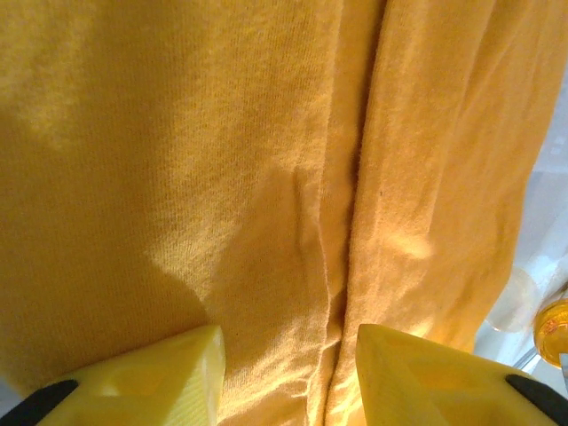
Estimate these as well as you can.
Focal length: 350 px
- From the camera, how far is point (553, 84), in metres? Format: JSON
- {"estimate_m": 0.163}
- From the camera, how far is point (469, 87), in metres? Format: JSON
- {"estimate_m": 0.124}
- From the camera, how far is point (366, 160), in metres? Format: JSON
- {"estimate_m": 0.100}
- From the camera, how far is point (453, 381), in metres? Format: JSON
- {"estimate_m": 0.070}
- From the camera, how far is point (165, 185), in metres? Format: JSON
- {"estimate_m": 0.070}
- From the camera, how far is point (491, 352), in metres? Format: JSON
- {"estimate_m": 0.365}
